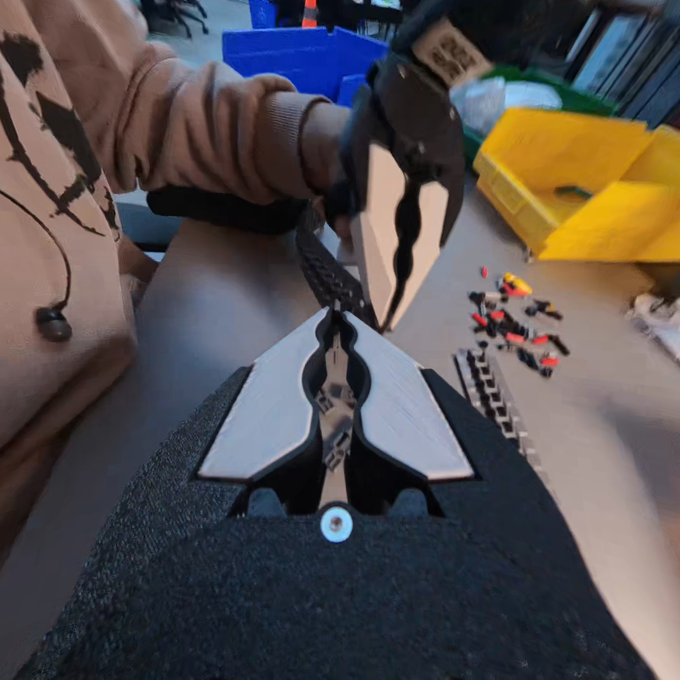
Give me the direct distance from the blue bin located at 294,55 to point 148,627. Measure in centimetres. 71.5 cm
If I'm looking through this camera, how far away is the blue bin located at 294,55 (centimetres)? 50.3 cm
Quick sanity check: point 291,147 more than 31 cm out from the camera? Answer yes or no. no
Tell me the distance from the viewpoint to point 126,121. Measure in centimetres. 25.3 cm
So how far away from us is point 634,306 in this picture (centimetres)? 33.0 cm
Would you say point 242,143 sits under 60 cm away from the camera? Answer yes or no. yes
